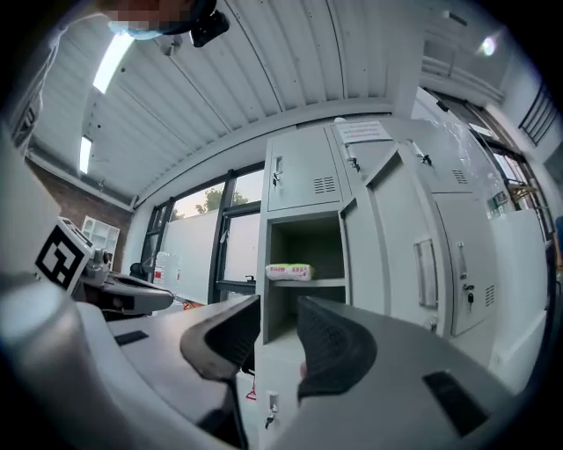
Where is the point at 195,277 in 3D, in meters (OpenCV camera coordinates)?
(-1.075, 0.616, 1.433)

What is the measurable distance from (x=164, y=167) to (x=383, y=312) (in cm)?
312.5

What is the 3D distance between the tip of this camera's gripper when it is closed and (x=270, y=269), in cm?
30.7

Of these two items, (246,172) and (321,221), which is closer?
(321,221)

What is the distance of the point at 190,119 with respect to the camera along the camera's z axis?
4.008 feet

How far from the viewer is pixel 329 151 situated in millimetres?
470

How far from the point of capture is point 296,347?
1.029ft

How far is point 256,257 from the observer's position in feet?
4.04

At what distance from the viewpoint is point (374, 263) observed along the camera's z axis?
8.81 inches

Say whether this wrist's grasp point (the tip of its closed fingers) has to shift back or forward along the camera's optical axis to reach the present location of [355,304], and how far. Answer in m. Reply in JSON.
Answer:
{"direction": "forward", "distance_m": 0.172}

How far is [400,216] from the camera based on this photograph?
0.17 meters

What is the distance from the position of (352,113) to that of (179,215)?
2929 millimetres

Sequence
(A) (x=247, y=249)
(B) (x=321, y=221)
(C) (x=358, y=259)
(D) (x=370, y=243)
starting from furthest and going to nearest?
(A) (x=247, y=249) > (B) (x=321, y=221) > (C) (x=358, y=259) > (D) (x=370, y=243)

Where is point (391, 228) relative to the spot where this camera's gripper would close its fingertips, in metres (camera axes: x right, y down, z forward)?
(0.201, -0.051, 0.091)

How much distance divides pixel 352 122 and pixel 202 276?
1.90 m

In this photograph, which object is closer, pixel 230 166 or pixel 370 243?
pixel 370 243

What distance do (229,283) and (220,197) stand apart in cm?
114.5

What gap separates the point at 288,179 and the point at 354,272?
38.5 cm

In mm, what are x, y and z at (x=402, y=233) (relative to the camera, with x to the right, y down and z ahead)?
(194, 9, 170)

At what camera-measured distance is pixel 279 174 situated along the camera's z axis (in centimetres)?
51.4

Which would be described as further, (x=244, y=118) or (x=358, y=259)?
(x=244, y=118)

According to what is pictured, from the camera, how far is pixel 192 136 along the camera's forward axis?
145.0cm

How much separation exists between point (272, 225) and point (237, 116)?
168.7 cm

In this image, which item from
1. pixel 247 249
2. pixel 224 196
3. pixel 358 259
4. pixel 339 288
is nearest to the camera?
pixel 358 259

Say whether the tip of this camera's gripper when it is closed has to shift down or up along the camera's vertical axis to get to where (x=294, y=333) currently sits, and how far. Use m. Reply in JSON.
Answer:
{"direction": "down", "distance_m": 0.338}

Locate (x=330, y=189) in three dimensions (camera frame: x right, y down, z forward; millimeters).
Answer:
(162, -129, 419)

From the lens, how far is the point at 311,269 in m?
0.38
